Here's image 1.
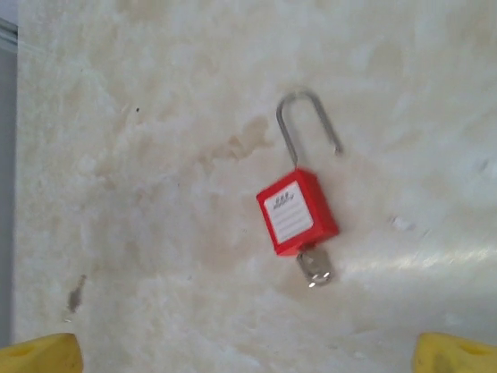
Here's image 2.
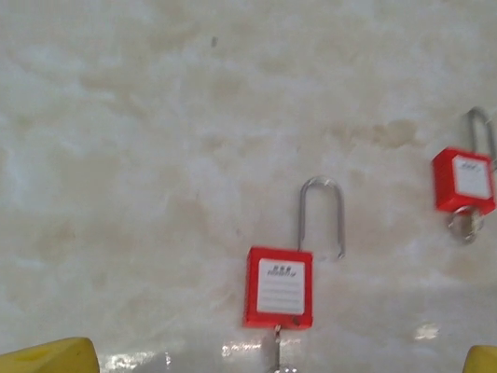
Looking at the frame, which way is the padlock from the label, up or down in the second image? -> up
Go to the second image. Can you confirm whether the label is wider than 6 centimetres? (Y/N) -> N
